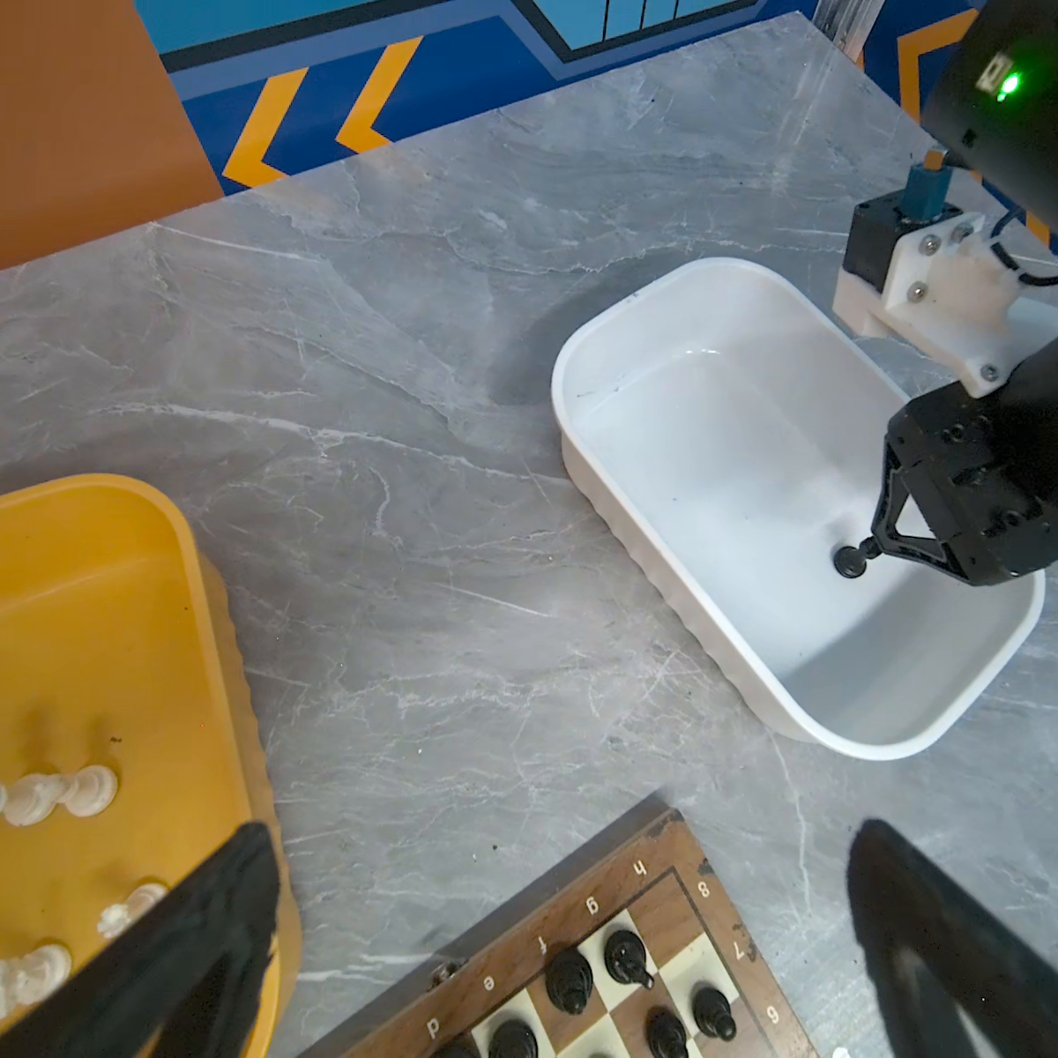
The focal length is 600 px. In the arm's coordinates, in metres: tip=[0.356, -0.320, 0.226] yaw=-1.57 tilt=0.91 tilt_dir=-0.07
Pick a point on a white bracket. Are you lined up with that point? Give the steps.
White bracket: at (954, 306)
Spot straight below the gripper: (519, 833)
Error right in the image ≈ 0.160 m
Error up in the image ≈ 0.173 m
Image right, in the arm's axes = (cos(yaw), sin(yaw)) = (cos(-1.57), sin(-1.57)) = (0.001, -1.000)
Image up, in the arm's axes = (-sin(yaw), cos(yaw)) = (1.000, 0.001)
Move = error right × image right + error up × image up = 0.160 × (0.001, -1.000) + 0.173 × (1.000, 0.001) = (0.173, -0.160) m
New position = tip + move = (0.356, -0.320) + (0.173, -0.160) = (0.529, -0.480) m
Distance to move = √(0.173² + (-0.160)²) = 0.236 m
Lined up (within 0.02 m)? 0.236 ≥ 0.02, so no
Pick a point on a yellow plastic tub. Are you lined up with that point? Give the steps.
Yellow plastic tub: at (14, 641)
Spot straight below the gripper: (519, 833)
Error right in the image ≈ -0.249 m
Error up in the image ≈ 0.082 m
Image right, in the arm's axes = (cos(yaw), sin(yaw)) = (cos(-1.57), sin(-1.57)) = (0.001, -1.000)
Image up, in the arm's axes = (-sin(yaw), cos(yaw)) = (1.000, 0.001)
Move = error right × image right + error up × image up = -0.249 × (0.001, -1.000) + 0.082 × (1.000, 0.001) = (0.082, 0.249) m
New position = tip + move = (0.356, -0.320) + (0.082, 0.249) = (0.438, -0.071) m
Distance to move = √(0.082² + 0.249²) = 0.262 m
Lined up (within 0.02 m)? 0.262 ≥ 0.02, so no
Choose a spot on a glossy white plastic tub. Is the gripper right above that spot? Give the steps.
Glossy white plastic tub: at (725, 409)
Spot straight below the gripper: (519, 833)
Error right in the image ≈ 0.125 m
Error up in the image ≈ 0.225 m
Image right, in the arm's axes = (cos(yaw), sin(yaw)) = (cos(-1.57), sin(-1.57)) = (0.001, -1.000)
Image up, in the arm's axes = (-sin(yaw), cos(yaw)) = (1.000, 0.001)
Move = error right × image right + error up × image up = 0.125 × (0.001, -1.000) + 0.225 × (1.000, 0.001) = (0.225, -0.125) m
New position = tip + move = (0.356, -0.320) + (0.225, -0.125) = (0.581, -0.445) m
Distance to move = √(0.225² + (-0.125)²) = 0.257 m
Lined up (within 0.02 m)? 0.257 ≥ 0.02, so no
